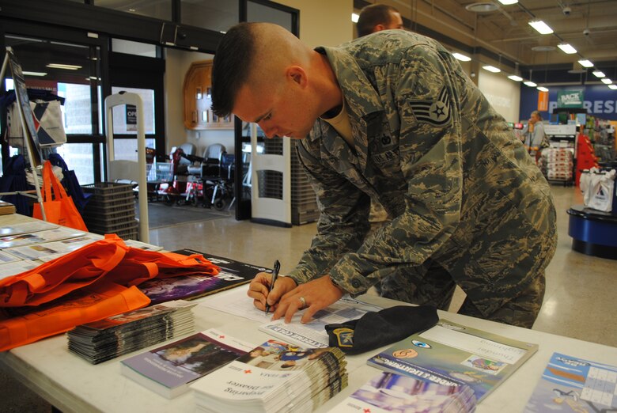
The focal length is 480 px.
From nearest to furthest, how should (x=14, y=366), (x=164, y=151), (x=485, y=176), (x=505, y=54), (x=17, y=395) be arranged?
(x=14, y=366)
(x=485, y=176)
(x=17, y=395)
(x=164, y=151)
(x=505, y=54)

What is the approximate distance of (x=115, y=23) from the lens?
189 inches

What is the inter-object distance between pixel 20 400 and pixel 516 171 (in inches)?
91.0

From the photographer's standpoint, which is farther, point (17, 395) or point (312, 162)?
point (17, 395)

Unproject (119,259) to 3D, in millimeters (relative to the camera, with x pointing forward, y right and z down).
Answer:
(1280, -498, 139)

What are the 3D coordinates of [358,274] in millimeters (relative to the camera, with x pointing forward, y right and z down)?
(1085, 112, 151)

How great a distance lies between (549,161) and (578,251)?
318 inches

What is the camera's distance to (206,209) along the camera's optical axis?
8273 mm

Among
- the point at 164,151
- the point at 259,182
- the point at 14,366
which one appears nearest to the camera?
the point at 14,366

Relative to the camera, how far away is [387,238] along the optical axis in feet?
3.52

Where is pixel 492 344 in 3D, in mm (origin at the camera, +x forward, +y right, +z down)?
(1038, 394, 296)

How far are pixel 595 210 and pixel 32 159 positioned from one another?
5359 millimetres

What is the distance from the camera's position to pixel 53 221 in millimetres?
3057

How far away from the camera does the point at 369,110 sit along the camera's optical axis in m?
1.13

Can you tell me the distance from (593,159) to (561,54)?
9.11m

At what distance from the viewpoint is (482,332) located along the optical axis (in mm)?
1104

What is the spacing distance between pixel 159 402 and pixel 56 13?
4.46 metres

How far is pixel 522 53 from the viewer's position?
19844 mm

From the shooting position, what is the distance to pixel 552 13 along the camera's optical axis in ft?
46.5

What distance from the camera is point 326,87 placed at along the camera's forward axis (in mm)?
1160

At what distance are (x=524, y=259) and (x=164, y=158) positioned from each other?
9.38 metres

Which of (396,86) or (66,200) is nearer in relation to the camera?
(396,86)

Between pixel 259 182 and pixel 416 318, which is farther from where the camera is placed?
pixel 259 182
